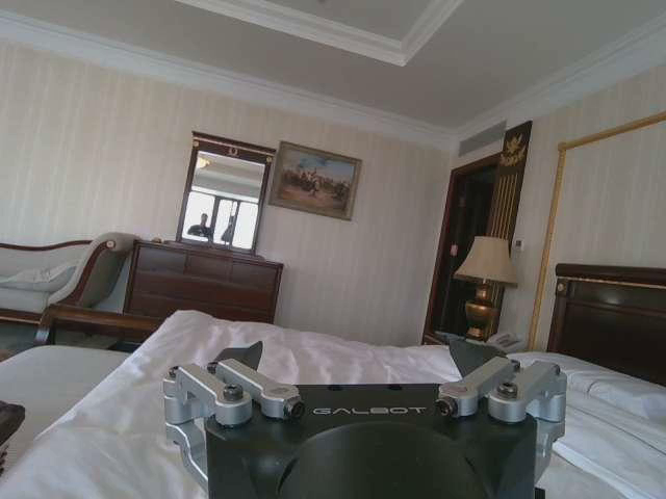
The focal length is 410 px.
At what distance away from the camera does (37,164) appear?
3300mm

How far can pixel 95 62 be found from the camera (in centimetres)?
338.8

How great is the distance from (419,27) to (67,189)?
3.000 metres

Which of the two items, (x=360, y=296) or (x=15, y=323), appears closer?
(x=15, y=323)

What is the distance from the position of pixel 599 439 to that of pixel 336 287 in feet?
9.868

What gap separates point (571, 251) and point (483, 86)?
4.829 feet

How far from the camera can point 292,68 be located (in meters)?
3.334

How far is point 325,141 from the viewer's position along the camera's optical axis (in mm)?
3858

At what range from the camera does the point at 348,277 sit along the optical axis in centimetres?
392.5

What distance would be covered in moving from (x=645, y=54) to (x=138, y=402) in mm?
2829

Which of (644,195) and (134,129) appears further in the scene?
(134,129)

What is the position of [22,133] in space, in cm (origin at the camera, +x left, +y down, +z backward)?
(251.8, -97.6, -327.1)

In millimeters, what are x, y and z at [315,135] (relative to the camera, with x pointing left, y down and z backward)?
(183, -1113, -3835)

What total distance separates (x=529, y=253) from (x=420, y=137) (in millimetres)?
1793

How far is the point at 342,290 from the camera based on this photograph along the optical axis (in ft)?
12.846

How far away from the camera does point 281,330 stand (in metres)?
1.795

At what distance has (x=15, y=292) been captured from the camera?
266.5cm

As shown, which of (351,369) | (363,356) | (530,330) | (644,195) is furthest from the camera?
(530,330)

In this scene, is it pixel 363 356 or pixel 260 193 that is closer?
pixel 363 356

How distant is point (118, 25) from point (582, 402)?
3.726m

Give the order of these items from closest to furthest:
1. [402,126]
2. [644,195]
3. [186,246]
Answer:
1. [644,195]
2. [186,246]
3. [402,126]

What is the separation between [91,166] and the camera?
11.129ft

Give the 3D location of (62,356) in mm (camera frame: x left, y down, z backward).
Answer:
(1013, 377, -1513)
